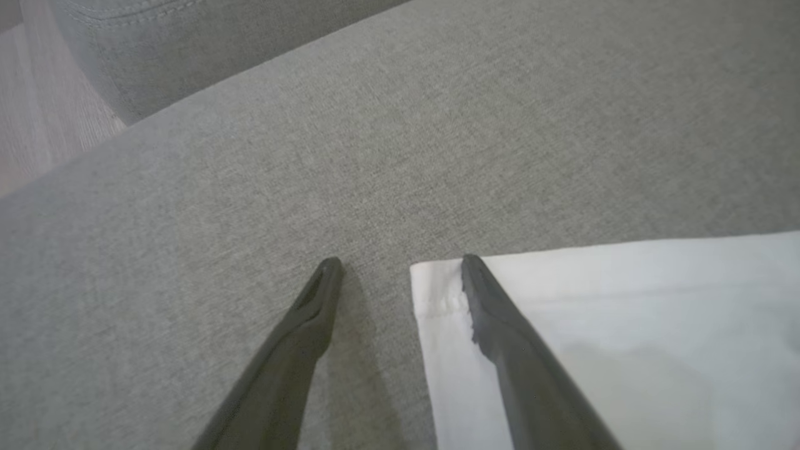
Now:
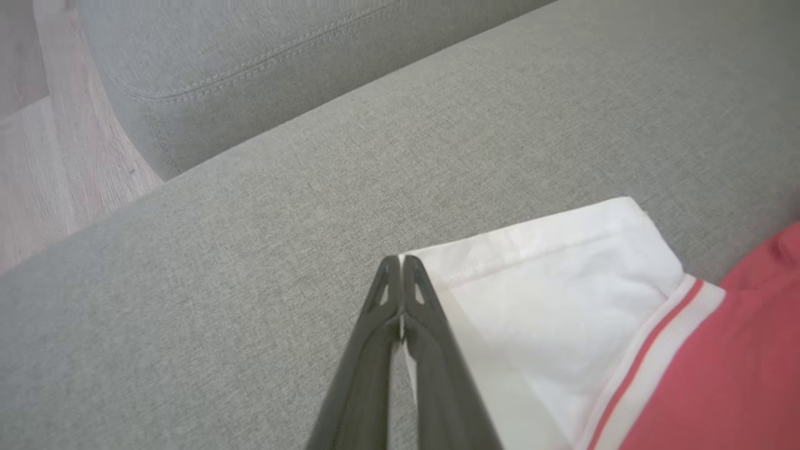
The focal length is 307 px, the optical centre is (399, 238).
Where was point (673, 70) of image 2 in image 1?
out of view
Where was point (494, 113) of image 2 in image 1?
[592, 62]
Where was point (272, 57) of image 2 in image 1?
out of view
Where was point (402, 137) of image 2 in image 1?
[447, 90]
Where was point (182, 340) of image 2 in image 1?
[100, 395]
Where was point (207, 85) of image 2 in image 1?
[171, 1]
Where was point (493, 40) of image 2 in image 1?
out of view
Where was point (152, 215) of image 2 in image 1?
[75, 190]
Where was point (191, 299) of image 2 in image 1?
[114, 329]
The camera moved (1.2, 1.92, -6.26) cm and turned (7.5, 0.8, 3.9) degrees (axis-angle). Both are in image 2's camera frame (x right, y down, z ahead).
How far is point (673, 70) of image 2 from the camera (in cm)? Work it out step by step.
Match in image 1: out of view, so can't triangulate
Depth ≈ 20.6 cm
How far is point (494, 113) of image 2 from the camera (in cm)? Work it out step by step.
Match in image 1: (592, 62)
Lens distortion: small
Corrected for the turn = (592, 62) rotated by (-7.5, -0.8, -3.9) degrees = (564, 102)
Parallax in x = 564 − 494 = 70 px
Pixels from centre = 564 − 399 = 165 px
Depth = (focal length × move right − pixels from centre × move ahead) ÷ parallax = (307 × 1.2 − 165 × (-6.26)) ÷ 70 = (368.4 − (-1032.9)) ÷ 70 = 1401.3 ÷ 70 = 20.0 cm
